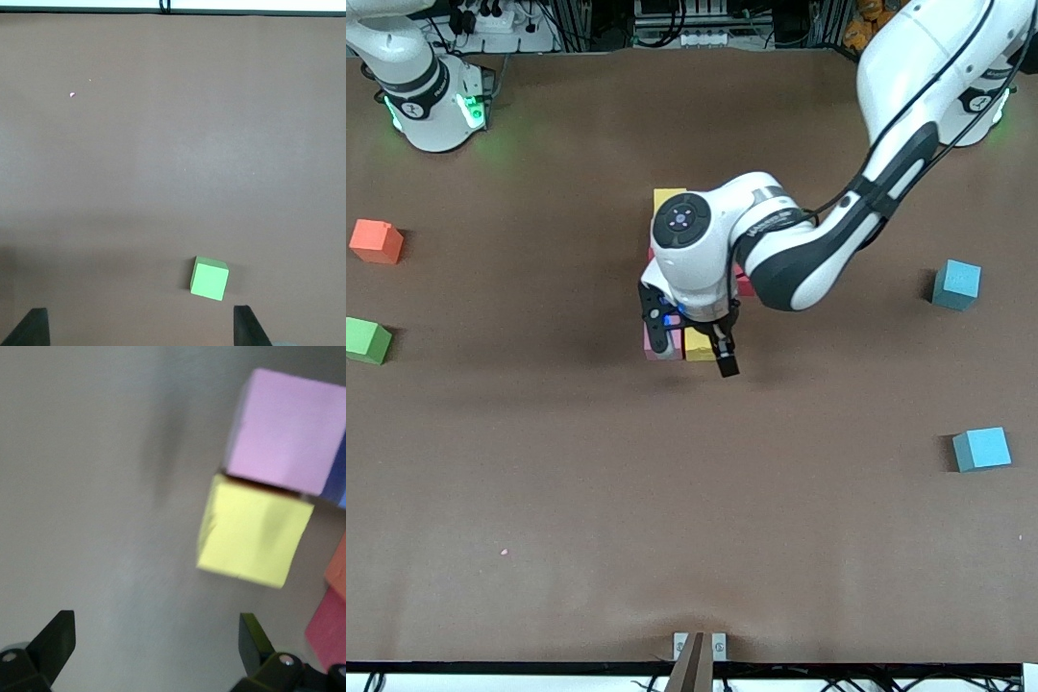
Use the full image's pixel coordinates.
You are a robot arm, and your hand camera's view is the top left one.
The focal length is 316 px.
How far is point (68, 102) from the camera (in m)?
0.627
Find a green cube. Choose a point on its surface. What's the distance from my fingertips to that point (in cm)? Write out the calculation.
Where the fingertips would meet: at (141, 310), depth ≈ 16.4 cm
Green cube: at (210, 278), depth ≈ 58.4 cm
Forward = object depth - fingertip depth = 58.4 - 16.4 = 42.0 cm
Right of the fingertips ≈ 9.8 cm
Down from the fingertips ≈ 9.4 cm
Distance = sqrt(forward^2 + right^2 + down^2) = sqrt(42.0^2 + 9.8^2 + 9.4^2) = 44.1 cm
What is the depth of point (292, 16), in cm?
60.9
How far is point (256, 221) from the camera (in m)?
0.631
